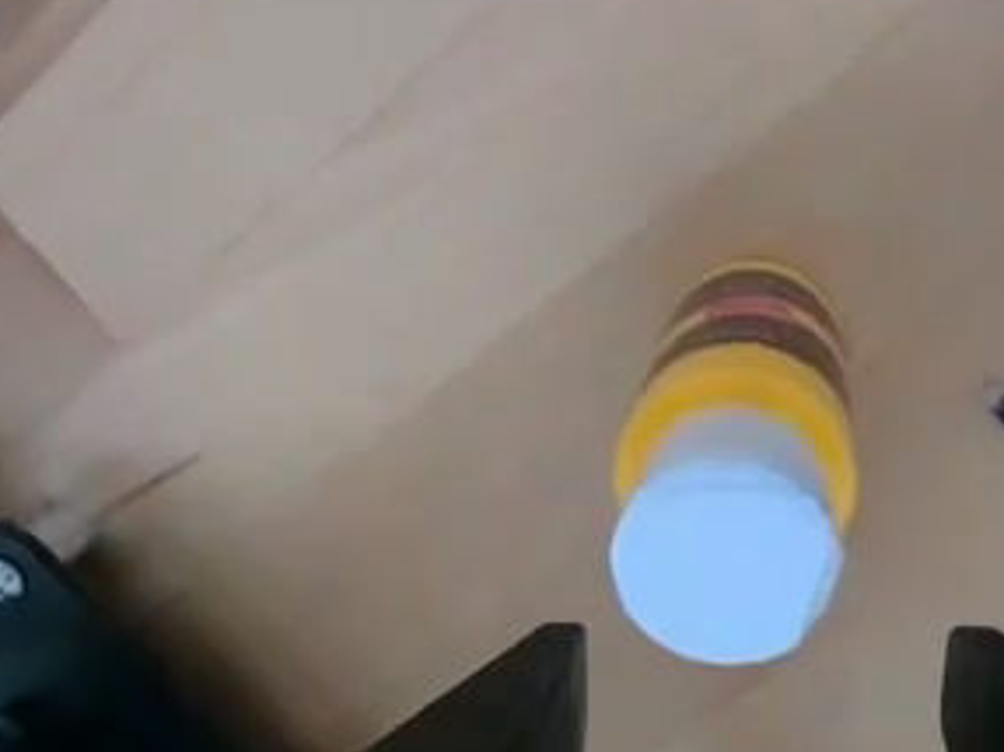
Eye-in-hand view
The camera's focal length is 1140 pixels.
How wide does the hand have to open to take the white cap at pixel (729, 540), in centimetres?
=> 2.6 cm
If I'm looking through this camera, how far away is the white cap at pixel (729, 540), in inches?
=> 5.2 in
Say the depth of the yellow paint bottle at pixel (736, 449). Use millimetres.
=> 134 mm
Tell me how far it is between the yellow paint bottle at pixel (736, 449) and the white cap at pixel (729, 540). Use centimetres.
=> 1.1 cm
